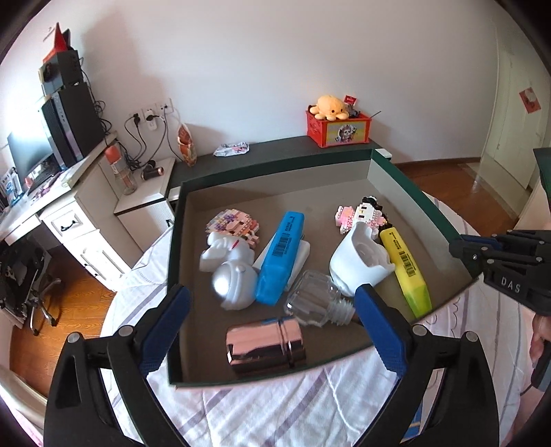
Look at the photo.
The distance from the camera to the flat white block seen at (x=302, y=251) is 20.4 centimetres.
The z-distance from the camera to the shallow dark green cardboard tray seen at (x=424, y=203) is 20.1 centimetres.
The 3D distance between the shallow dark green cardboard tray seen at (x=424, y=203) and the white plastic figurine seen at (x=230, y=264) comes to 22.4 centimetres.
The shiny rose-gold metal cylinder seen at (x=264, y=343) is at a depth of 12.7 centimetres.
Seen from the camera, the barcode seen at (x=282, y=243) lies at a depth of 19.5 centimetres.
